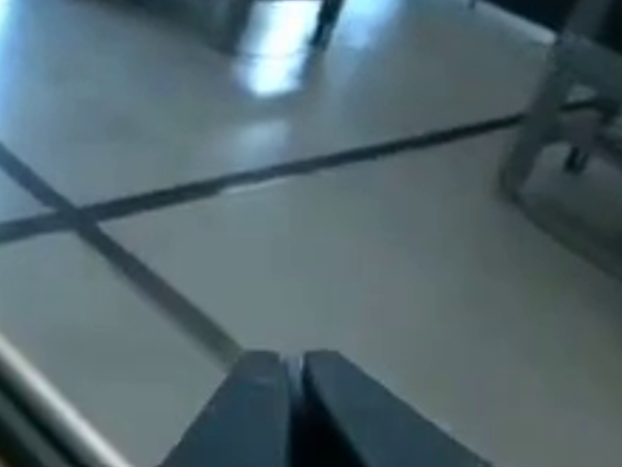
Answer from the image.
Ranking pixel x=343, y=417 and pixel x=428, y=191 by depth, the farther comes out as pixel x=428, y=191.
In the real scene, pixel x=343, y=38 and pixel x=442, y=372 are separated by 2.19 m, point to point.
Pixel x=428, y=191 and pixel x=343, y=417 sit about 2.77 m from each other.
